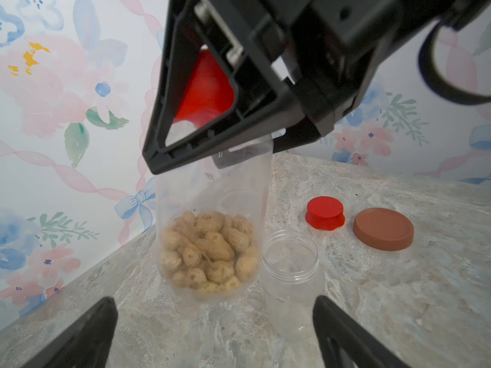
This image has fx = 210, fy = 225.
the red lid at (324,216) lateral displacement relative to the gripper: 8.1 in right
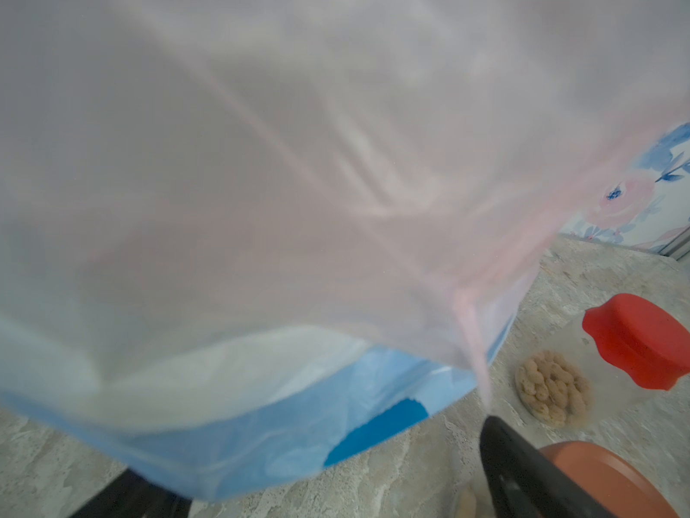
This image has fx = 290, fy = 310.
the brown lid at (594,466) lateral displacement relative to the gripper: 5.4 in right
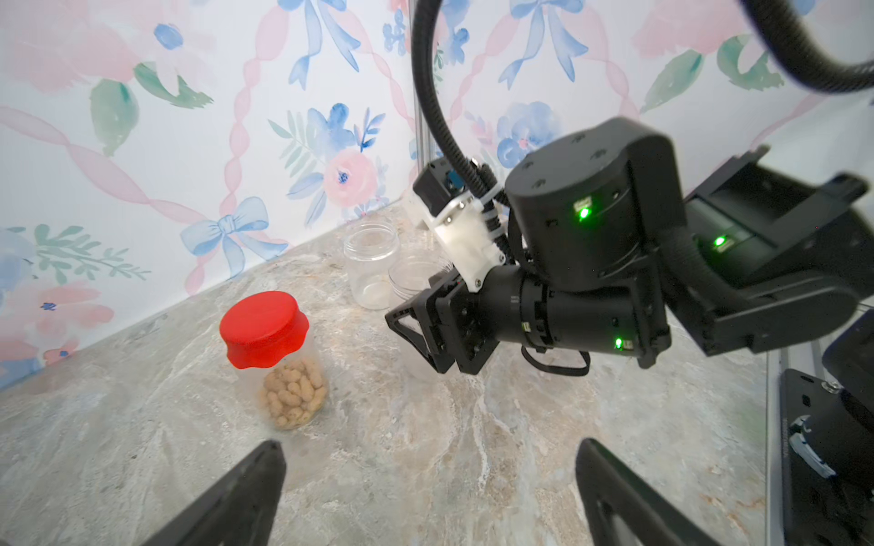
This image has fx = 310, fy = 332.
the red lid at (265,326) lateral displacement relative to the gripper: 5.6 in left
